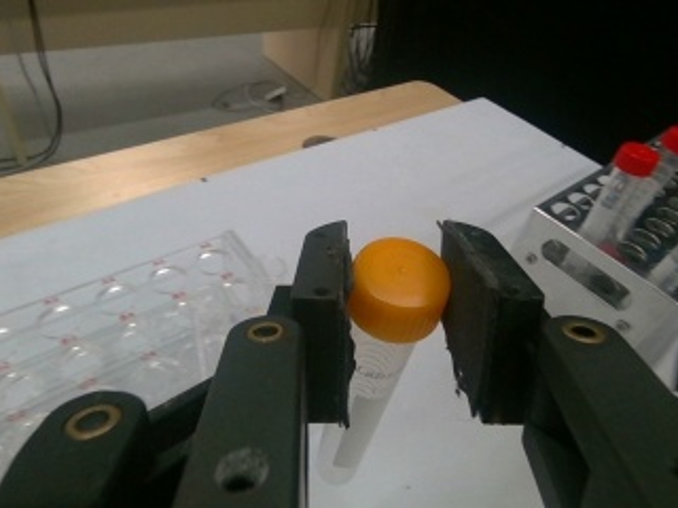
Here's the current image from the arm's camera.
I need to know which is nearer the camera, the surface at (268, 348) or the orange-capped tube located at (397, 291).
The surface at (268, 348).
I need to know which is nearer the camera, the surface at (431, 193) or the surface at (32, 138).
The surface at (431, 193).
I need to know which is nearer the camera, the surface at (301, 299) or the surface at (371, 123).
The surface at (301, 299).
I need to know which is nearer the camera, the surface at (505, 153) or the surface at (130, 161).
The surface at (130, 161).
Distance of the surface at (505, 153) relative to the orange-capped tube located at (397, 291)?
Approximately 46.0 cm.
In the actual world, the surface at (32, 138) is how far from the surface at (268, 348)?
Approximately 176.9 cm.
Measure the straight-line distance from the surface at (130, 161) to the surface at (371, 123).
Approximately 27.2 cm.
